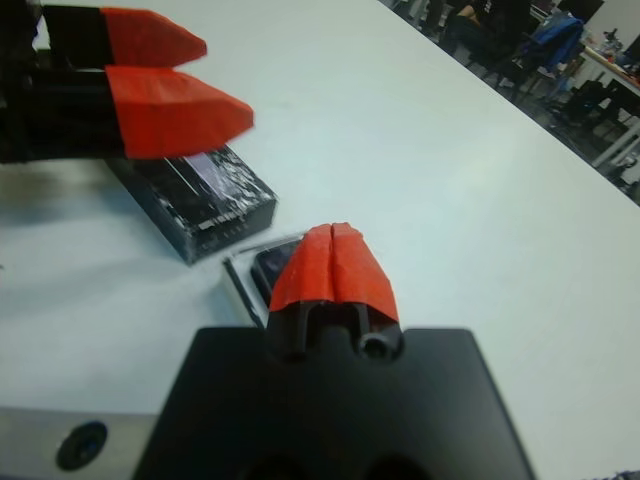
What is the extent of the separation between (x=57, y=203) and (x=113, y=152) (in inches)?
2.90

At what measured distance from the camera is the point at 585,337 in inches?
8.54

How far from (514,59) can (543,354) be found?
10.294 ft

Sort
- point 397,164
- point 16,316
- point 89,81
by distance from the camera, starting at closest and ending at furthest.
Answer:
point 89,81 → point 16,316 → point 397,164

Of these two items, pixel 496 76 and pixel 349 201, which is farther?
pixel 496 76

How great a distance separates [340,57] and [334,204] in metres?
0.299

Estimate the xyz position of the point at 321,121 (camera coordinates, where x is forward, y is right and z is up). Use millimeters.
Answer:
(281, -8, 130)

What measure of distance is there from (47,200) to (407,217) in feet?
0.718

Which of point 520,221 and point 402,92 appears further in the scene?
point 402,92

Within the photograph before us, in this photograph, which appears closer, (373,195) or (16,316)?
(16,316)

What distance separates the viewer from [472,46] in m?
2.375

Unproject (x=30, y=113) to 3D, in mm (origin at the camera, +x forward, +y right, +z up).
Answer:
(86, -89, 43)

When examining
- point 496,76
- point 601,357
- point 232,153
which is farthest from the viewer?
point 496,76

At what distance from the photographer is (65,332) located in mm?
114

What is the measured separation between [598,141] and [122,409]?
4266 mm

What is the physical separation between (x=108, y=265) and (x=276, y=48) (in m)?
0.332

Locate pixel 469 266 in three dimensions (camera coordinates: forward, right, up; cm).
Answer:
(22.2, 10.4, -0.6)

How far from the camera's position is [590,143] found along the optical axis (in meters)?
3.035

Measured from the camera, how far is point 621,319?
0.248 m

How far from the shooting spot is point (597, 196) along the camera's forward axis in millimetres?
407

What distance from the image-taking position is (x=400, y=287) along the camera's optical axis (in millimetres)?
185

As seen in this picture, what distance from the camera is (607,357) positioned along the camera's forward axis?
0.212m

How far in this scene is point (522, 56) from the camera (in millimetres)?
2415
